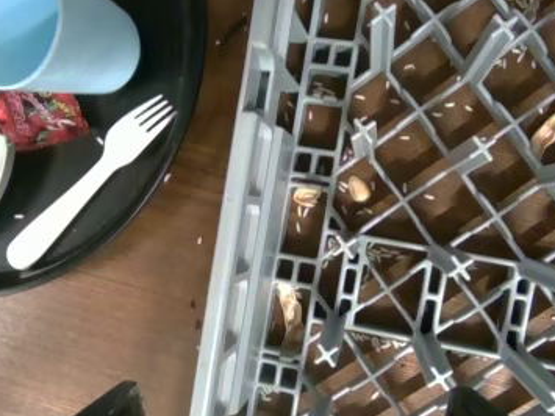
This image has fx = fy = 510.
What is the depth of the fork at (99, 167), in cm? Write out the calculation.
Physical size ≈ 16.1 cm
Edges: (8, 262), (165, 100)
Size in pixels = √((165 - 8)² + (262 - 100)²) = 226 px
Depth = focal length × physical size / size in pixels = 510 × 16.1 / 226 = 36.3 cm
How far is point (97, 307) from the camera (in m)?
0.359
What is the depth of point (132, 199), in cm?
34.5
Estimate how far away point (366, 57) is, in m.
0.312
